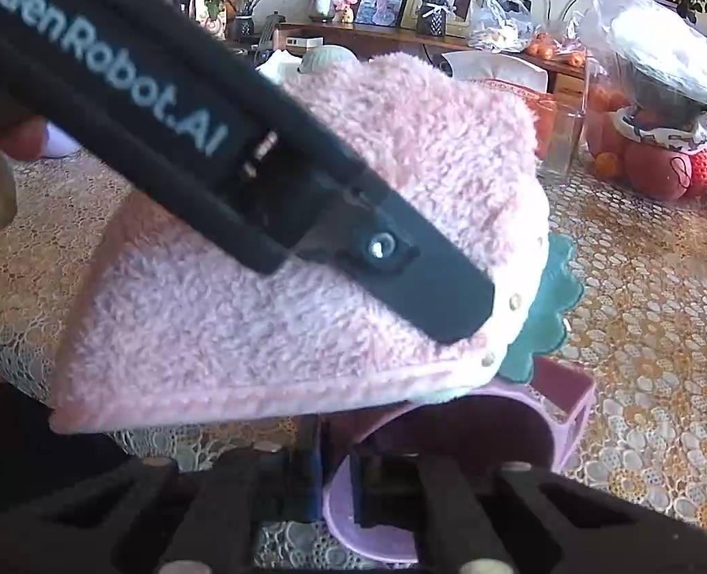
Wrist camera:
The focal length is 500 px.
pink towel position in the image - (279,307)
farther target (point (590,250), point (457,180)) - Point (590,250)
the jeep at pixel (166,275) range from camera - Jeep not visible
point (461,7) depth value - 1785 mm
